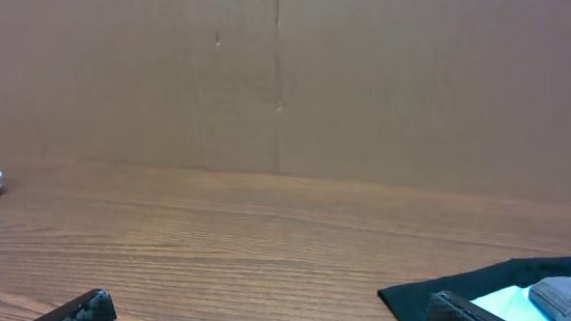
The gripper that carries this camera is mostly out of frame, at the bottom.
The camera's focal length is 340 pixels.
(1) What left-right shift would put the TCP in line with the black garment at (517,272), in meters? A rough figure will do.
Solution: 0.28 m to the right
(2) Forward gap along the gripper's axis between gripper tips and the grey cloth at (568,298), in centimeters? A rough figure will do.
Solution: 16 cm
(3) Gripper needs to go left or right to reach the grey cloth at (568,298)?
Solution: right
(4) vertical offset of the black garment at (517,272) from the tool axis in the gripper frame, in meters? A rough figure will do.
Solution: 0.18 m down
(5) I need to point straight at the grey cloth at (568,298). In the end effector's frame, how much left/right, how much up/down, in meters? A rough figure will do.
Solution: 0.27 m to the right, 0.15 m down
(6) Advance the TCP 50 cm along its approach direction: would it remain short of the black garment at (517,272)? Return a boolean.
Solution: false
